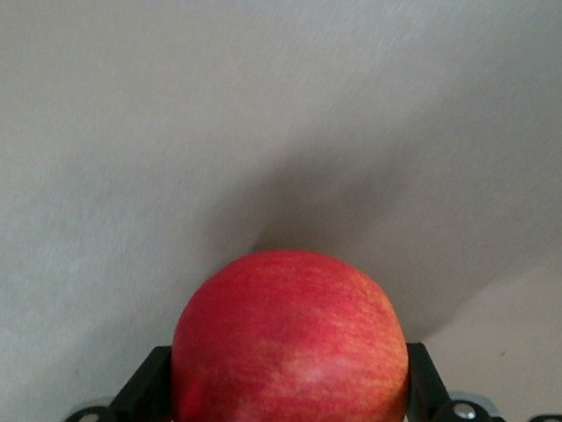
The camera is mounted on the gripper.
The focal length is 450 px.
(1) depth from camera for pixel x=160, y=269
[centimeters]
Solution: about 18.1 cm
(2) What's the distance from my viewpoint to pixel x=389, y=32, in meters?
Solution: about 0.154 m
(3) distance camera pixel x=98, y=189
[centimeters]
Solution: about 17.4 cm
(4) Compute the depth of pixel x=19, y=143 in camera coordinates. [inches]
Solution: about 6.8 in
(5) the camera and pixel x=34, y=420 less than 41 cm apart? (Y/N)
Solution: Y
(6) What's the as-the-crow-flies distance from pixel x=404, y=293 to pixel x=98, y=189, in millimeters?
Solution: about 125 mm
